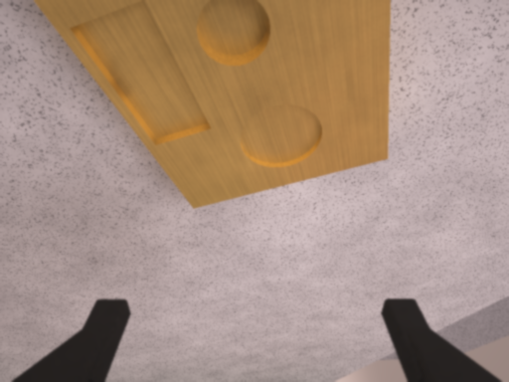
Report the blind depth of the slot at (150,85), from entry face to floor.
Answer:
0.006 meters
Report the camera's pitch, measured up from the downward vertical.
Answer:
51 deg
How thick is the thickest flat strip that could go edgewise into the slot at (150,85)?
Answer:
0.033 meters
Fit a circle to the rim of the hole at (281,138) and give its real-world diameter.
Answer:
0.046 meters
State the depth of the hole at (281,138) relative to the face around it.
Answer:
0.004 meters
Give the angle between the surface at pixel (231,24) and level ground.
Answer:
0 deg
